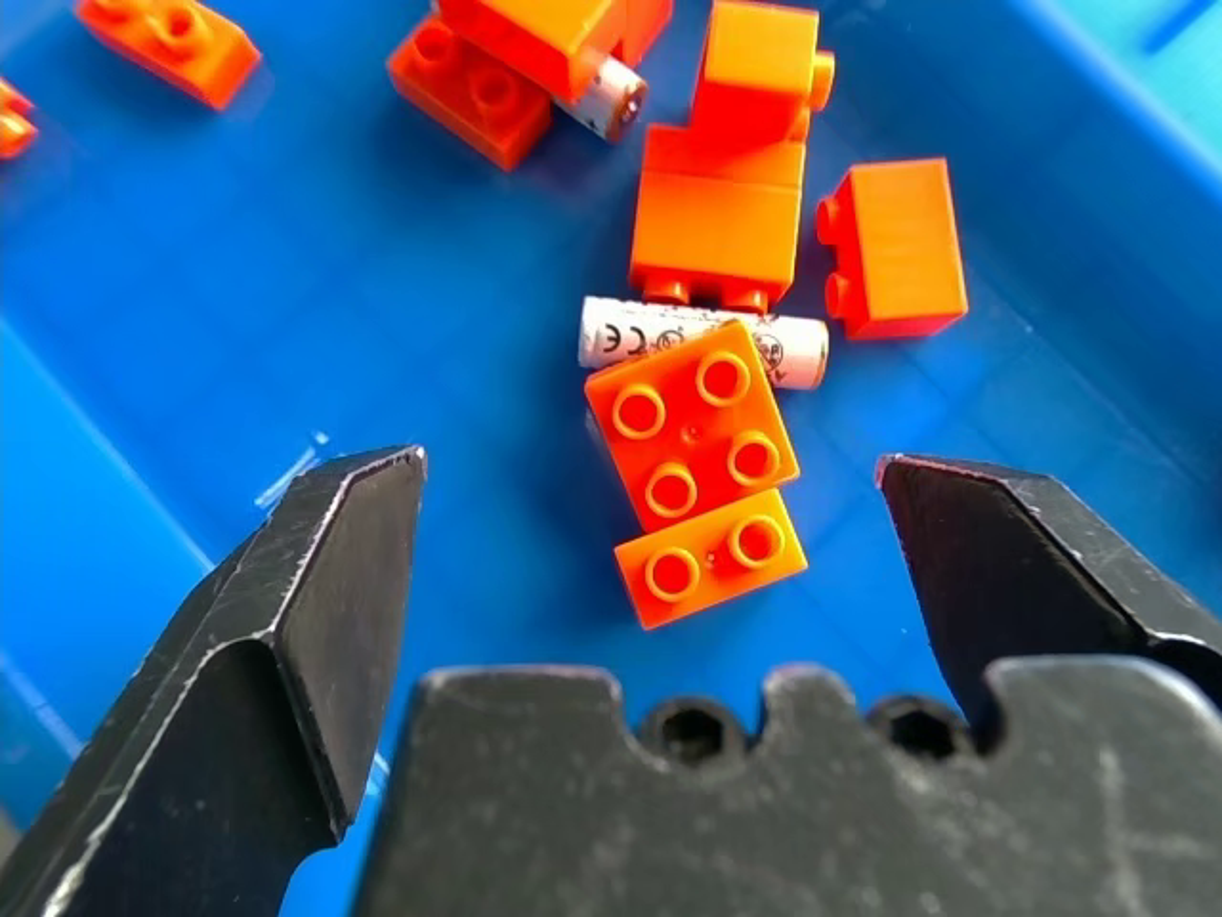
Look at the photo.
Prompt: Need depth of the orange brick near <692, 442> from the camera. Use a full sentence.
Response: The depth of the orange brick near <692, 442> is 13.6 centimetres.

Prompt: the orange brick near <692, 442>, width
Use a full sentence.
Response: Measured across, the orange brick near <692, 442> comes to 3.1 centimetres.

